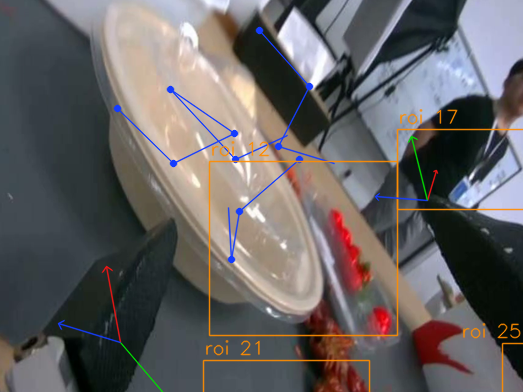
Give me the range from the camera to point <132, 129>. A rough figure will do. It's 171 millimeters away.
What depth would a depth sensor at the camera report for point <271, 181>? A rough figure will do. It's roughly 302 millimeters from the lens.
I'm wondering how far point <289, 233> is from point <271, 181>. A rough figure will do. They're about 44 millimeters apart.
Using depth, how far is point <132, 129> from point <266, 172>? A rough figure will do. roughly 153 millimeters
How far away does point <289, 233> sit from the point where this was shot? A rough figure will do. The depth is 287 millimeters.
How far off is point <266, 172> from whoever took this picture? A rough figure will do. It's about 301 millimeters away.
